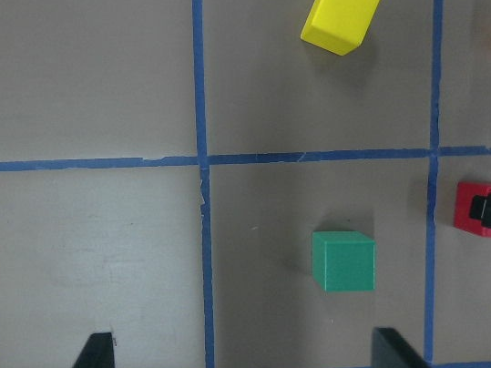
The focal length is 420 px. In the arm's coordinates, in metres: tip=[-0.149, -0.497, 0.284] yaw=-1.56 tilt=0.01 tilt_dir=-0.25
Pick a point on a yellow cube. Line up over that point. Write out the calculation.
Yellow cube: at (344, 6)
Spot straight below the gripper: (217, 216)
Error right in the picture: about 0.112 m
Error up in the picture: about 0.198 m
Picture right, in the arm's axes = (cos(yaw), sin(yaw)) = (cos(-1.56), sin(-1.56)) = (0.011, -1.000)
Picture up, in the arm's axes = (-sin(yaw), cos(yaw)) = (1.000, 0.011)
Move = error right * picture right + error up * picture up = 0.112 * (0.011, -1.000) + 0.198 * (1.000, 0.011) = (0.199, -0.110) m
Target = tip + move = (-0.149, -0.497) + (0.199, -0.110) = (0.050, -0.607) m
Distance to move = sqrt(0.199^2 + (-0.110)^2) = 0.227 m
Lined up already (within 0.02 m)? 0.227 >= 0.02, so no
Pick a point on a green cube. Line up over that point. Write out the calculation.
Green cube: at (342, 254)
Spot straight below the gripper: (217, 216)
Error right in the picture: about 0.118 m
Error up in the picture: about -0.029 m
Picture right, in the arm's axes = (cos(yaw), sin(yaw)) = (cos(-1.56), sin(-1.56)) = (0.011, -1.000)
Picture up, in the arm's axes = (-sin(yaw), cos(yaw)) = (1.000, 0.011)
Move = error right * picture right + error up * picture up = 0.118 * (0.011, -1.000) + (-0.029) * (1.000, 0.011) = (-0.028, -0.118) m
Target = tip + move = (-0.149, -0.497) + (-0.028, -0.118) = (-0.177, -0.615) m
Distance to move = sqrt((-0.028)^2 + (-0.118)^2) = 0.121 m
Lined up already (within 0.02 m)? 0.121 >= 0.02, so no
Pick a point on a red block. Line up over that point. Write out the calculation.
Red block: at (468, 190)
Spot straight below the gripper: (217, 216)
Error right in the picture: about 0.256 m
Error up in the picture: about 0.028 m
Picture right, in the arm's axes = (cos(yaw), sin(yaw)) = (cos(-1.56), sin(-1.56)) = (0.011, -1.000)
Picture up, in the arm's axes = (-sin(yaw), cos(yaw)) = (1.000, 0.011)
Move = error right * picture right + error up * picture up = 0.256 * (0.011, -1.000) + 0.028 * (1.000, 0.011) = (0.031, -0.256) m
Target = tip + move = (-0.149, -0.497) + (0.031, -0.256) = (-0.118, -0.753) m
Distance to move = sqrt(0.031^2 + (-0.256)^2) = 0.258 m
Lined up already (within 0.02 m)? 0.258 >= 0.02, so no
